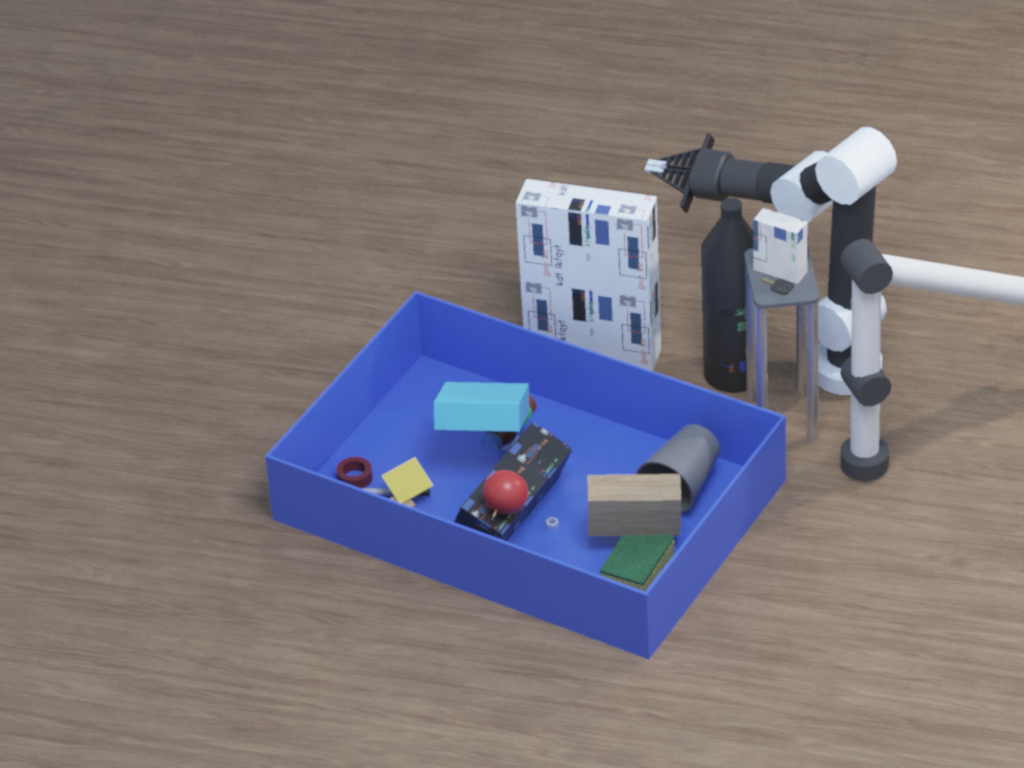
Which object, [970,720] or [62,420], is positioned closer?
[970,720]

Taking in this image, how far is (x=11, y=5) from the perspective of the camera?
644.4 centimetres

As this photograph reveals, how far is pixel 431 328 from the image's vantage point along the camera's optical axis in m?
5.668

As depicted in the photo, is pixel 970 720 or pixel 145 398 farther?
pixel 145 398

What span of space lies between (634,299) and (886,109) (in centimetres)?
74.0

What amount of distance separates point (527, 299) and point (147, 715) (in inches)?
34.64

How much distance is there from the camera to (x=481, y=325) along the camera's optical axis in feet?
18.395

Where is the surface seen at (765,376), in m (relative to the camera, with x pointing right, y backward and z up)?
(0.353, -5.445, 0.010)

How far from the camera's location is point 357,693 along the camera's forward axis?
17.064ft

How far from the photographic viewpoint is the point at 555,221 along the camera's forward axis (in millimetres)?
5527

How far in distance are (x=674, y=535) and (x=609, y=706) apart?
0.336m

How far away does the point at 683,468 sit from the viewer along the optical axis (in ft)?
17.649

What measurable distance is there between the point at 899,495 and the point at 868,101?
0.914 meters

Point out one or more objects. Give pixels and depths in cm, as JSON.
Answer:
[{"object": "tile", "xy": [407, 480], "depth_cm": 545.3}, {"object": "key", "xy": [780, 285], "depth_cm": 537.6}]

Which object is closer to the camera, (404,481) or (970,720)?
(970,720)

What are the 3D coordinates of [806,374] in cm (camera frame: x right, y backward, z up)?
(42.1, -558.4, 1.4)

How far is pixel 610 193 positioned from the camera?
18.137 feet

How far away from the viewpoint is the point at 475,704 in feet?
16.978
